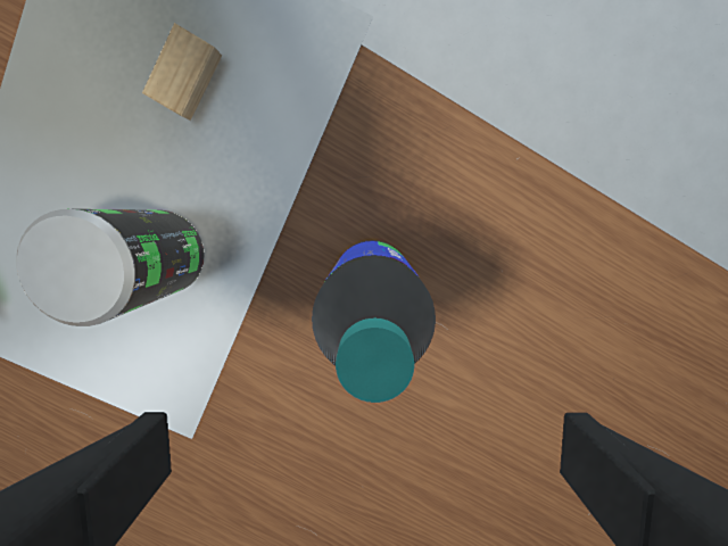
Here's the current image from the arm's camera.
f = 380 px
what's the side-to-side gap from the fingers to the can
Left by 0.157 m
After going 0.08 m forward, am I still short of the bottle?
Nope
Would the hand remain short of the block following a 0.3 m forward move along its axis?
Nope
can u tell if the block is left or right of gripper
Left
